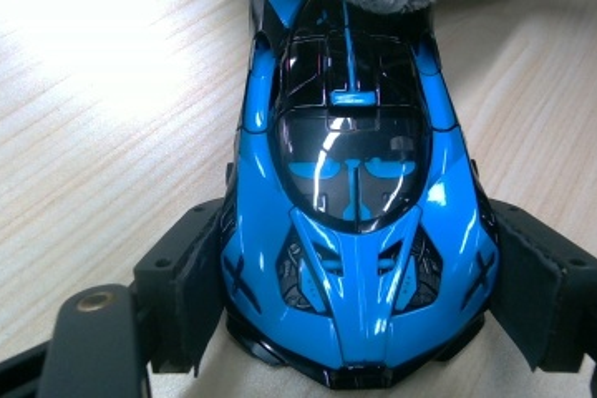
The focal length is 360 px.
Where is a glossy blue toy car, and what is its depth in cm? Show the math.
Location: (359, 236)
Opposite edges: (228, 194), (483, 194)
Size in the image = 483 - 228 = 255 px
Physical size ≈ 5.8 cm
Depth = focal length · physical size / size in the image = 360 · 5.8 / 255 = 8.2 cm
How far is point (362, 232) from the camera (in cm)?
7.7
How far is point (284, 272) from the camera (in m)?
0.075
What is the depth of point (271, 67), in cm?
9.8
